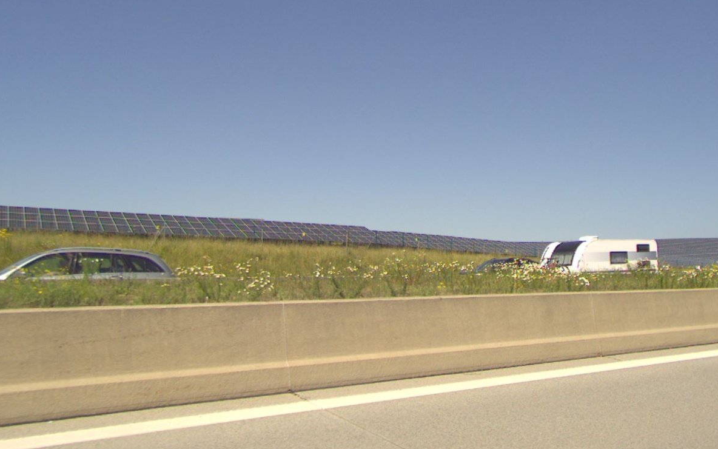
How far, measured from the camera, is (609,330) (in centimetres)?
908

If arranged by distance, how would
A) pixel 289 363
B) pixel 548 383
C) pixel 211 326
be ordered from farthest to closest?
pixel 548 383
pixel 289 363
pixel 211 326

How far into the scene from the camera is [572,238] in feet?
104

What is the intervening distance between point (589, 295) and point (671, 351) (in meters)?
1.39

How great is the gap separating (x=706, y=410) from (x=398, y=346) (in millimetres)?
3125

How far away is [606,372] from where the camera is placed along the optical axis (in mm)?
7269

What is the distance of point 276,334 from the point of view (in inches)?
245

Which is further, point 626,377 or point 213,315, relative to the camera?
point 626,377

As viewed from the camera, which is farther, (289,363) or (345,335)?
(345,335)

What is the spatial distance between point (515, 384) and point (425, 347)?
1.16 m

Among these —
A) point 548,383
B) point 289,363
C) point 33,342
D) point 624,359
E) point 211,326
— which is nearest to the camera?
point 33,342

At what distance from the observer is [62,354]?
5098 mm

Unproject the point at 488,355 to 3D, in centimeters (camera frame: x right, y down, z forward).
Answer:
(167, 163, 771)

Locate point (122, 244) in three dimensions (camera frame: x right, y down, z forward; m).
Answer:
(-11.56, 0.97, 28.80)

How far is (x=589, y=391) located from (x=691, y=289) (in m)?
5.39

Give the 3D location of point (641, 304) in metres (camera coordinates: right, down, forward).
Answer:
(4.51, 1.24, 9.66)

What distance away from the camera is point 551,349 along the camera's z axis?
8.30m

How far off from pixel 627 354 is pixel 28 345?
24.8 ft

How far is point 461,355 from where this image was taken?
7.48 meters

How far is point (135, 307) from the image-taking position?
551 centimetres

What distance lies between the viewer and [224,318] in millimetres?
5941

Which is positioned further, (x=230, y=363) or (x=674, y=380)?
(x=674, y=380)

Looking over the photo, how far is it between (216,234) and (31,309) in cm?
2723
